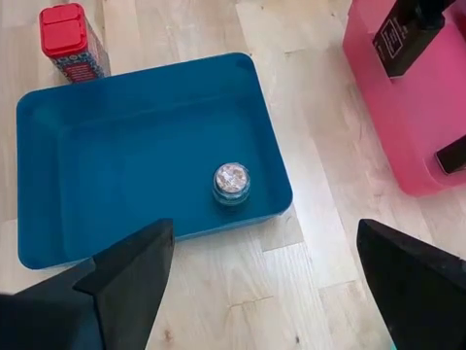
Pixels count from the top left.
the red paprika box located at (x=72, y=47) L-R distance from jaws ... Left by 18.7 cm.
remaining TCP advance to the small round jar located at (x=231, y=176) ... 19.2 cm.
L/R offset from the gripper to the blue tray located at (x=128, y=136) ... Left by 14.5 cm.
lateral correction for the small round jar located at (x=231, y=176) ... Left.
